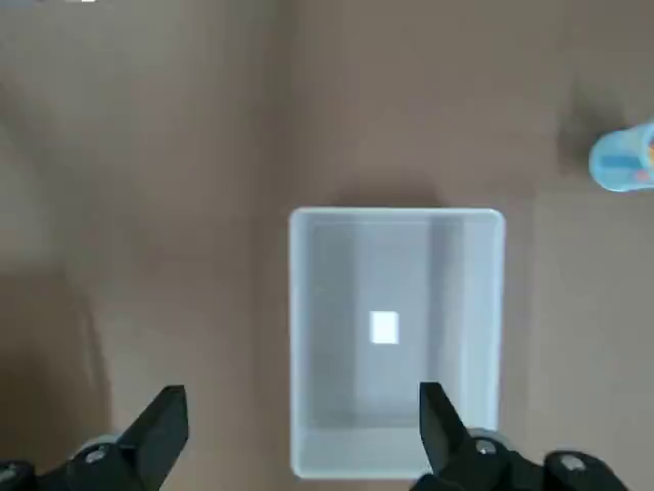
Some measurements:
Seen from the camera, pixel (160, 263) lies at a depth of 54.8 cm.
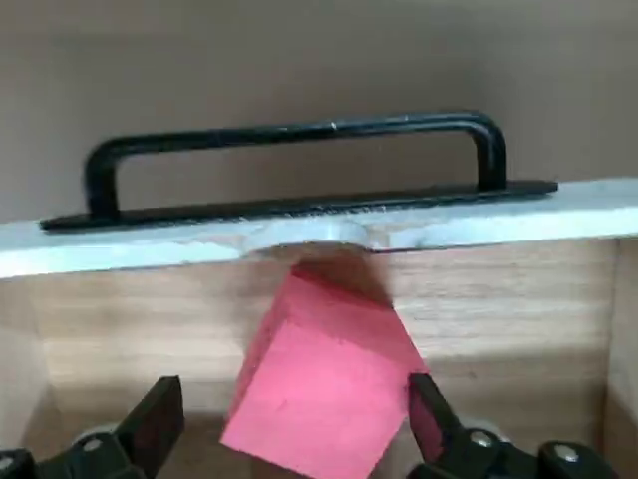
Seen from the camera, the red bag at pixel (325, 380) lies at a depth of 13.6 cm.
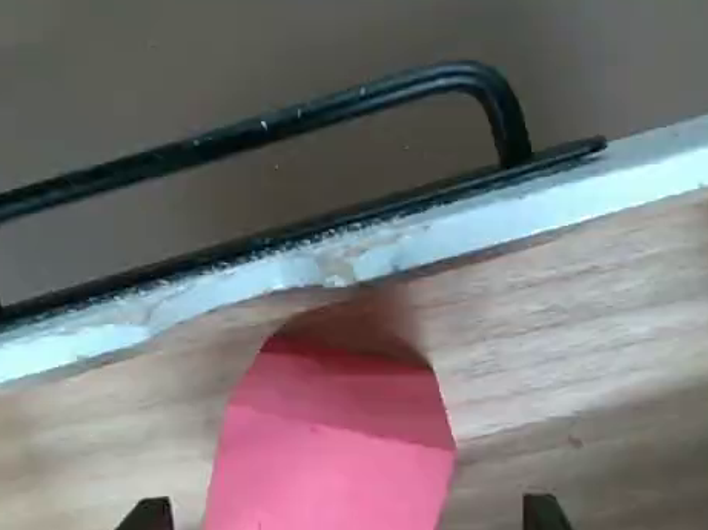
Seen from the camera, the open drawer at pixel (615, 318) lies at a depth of 20.2 cm.
